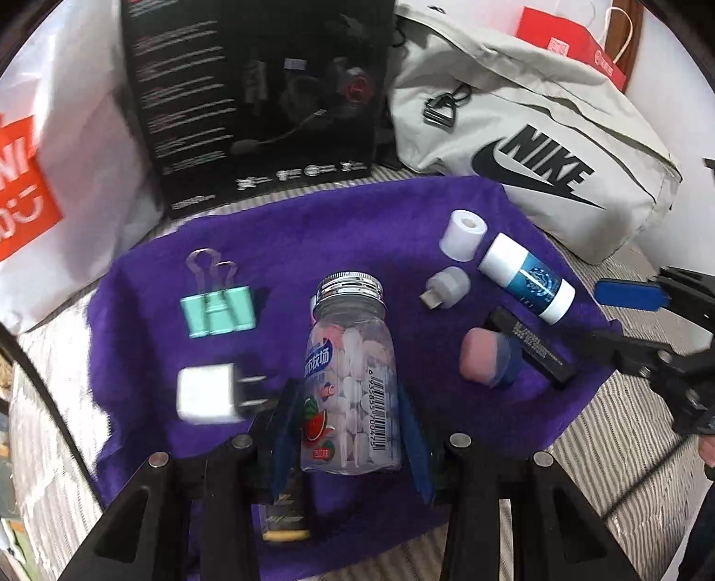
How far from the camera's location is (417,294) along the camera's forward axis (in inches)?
7.62

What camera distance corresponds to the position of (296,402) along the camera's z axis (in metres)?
0.094

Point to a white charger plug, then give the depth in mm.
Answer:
[210,400], 114 mm

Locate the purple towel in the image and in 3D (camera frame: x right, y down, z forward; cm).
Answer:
(355, 223), at (-0.2, -5.1, 21.6)

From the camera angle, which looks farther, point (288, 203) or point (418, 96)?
point (418, 96)

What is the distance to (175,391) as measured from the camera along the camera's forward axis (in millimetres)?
134

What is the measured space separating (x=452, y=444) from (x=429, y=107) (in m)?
0.270

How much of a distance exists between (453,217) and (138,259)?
230 millimetres

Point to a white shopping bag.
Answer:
(52,168)

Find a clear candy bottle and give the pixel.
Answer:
(350,377)

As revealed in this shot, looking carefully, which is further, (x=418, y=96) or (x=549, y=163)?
(x=418, y=96)

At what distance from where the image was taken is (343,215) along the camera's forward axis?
0.687ft

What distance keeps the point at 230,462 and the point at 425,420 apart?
2.42 inches

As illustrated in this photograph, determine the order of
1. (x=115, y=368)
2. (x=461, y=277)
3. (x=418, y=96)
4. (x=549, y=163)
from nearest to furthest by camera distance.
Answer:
(x=115, y=368), (x=461, y=277), (x=549, y=163), (x=418, y=96)

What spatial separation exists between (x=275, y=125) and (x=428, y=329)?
198mm

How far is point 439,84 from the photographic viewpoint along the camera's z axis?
0.216 m

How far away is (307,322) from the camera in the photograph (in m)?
0.172

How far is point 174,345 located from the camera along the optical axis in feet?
0.493

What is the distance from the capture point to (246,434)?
7.4 cm

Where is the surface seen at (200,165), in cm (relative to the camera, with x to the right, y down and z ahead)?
(-13.0, -10.8, 19.8)

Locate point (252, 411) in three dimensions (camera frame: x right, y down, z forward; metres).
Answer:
(-0.054, 0.061, 0.129)

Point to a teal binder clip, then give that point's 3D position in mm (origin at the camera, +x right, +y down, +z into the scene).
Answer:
[220,310], at (-81, 10, 155)
